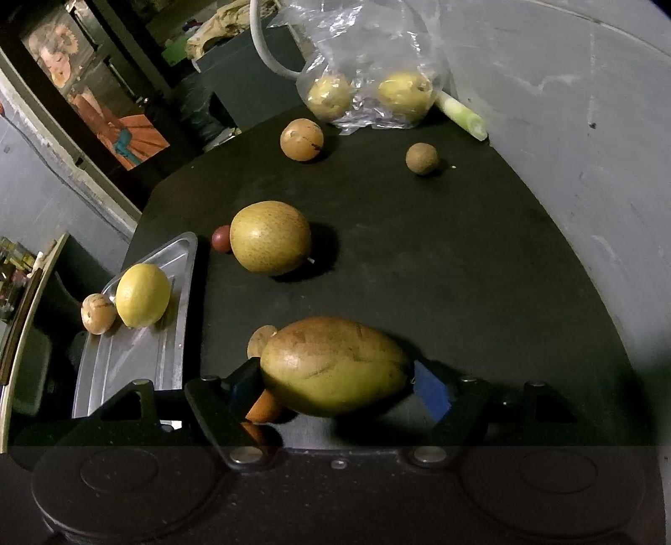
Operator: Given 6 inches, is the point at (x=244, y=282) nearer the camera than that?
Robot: No
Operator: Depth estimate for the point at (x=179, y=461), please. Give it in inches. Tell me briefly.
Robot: Around 1.9 inches.
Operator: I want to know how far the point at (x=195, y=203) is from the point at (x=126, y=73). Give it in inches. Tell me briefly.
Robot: Close to 53.8 inches.
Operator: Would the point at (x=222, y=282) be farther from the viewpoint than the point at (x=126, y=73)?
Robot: No
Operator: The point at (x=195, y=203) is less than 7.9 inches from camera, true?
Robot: No
